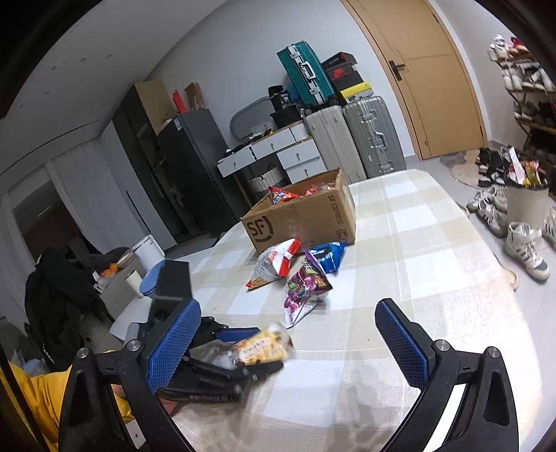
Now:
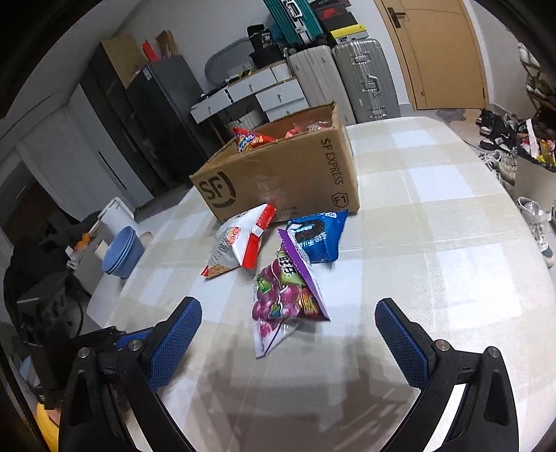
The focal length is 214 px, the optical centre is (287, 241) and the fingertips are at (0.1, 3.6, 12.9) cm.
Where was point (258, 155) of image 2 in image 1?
[290, 206]
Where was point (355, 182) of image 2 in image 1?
[352, 223]
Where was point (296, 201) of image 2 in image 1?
[313, 236]
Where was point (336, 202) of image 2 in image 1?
[339, 235]
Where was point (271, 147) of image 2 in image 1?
[298, 201]
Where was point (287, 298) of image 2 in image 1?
[309, 282]
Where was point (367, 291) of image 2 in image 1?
[358, 289]
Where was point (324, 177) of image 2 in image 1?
[331, 220]
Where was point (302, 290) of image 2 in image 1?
[317, 276]
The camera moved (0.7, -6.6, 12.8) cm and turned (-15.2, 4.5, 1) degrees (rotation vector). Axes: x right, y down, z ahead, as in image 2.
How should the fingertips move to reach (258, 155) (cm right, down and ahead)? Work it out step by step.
In image 1: (290, 206)
Lens distortion: too large to triangulate
Depth: about 23.1 cm
Right of the camera: about -3.3 cm
Down from the camera: about -9.9 cm
From the fingertips = (right, down, depth) - fingertips = (-3.3, -9.9, 23.1) - (0.1, 3.6, 12.9) = (-3.4, -13.5, 10.2) cm
Between the fingers? no
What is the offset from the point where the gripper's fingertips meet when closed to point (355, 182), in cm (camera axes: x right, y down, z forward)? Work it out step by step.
In image 1: (352, 223)
Lens distortion: too large to triangulate
Depth: about 24.8 cm
Right of the camera: about 8.4 cm
Down from the camera: about -7.4 cm
From the fingertips = (right, down, depth) - fingertips = (8.4, -7.4, 24.8) - (0.1, 3.6, 12.9) = (8.3, -11.0, 11.9) cm
Between the fingers? no
